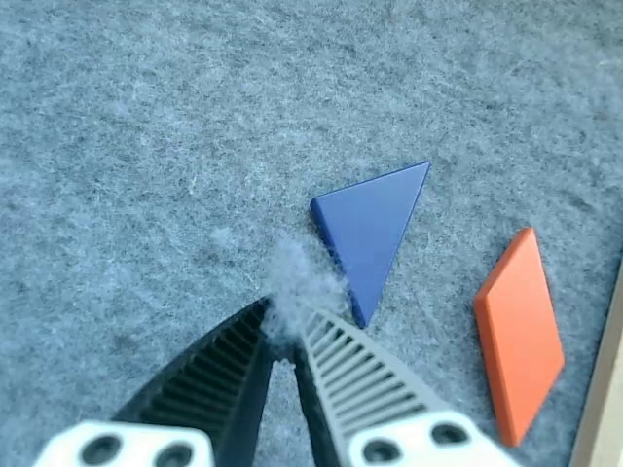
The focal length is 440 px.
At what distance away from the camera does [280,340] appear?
4.40 inches

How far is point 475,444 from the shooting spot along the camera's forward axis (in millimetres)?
71

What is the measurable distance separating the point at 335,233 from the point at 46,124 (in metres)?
0.103

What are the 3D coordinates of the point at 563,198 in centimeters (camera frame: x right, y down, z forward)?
(9.6, -1.4, 16.8)

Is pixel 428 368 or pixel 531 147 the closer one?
pixel 428 368

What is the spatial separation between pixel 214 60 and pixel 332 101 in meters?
0.046

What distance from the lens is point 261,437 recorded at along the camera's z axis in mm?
134

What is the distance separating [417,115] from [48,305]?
0.142 meters

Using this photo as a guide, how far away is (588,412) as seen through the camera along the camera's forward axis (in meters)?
0.145

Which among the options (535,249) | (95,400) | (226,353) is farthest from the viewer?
(535,249)

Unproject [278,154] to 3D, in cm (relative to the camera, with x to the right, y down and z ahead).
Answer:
(-1.2, -2.9, 15.6)

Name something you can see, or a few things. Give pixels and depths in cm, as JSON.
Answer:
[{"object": "orange parallelogram", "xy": [518, 332], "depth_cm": 14.4}, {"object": "blue triangle", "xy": [370, 224], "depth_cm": 14.6}]

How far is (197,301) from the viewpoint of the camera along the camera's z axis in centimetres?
14.0

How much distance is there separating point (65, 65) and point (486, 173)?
0.511 ft

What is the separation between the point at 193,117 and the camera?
0.508ft

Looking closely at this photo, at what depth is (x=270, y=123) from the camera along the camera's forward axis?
6.22 inches

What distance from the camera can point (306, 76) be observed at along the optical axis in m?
0.165
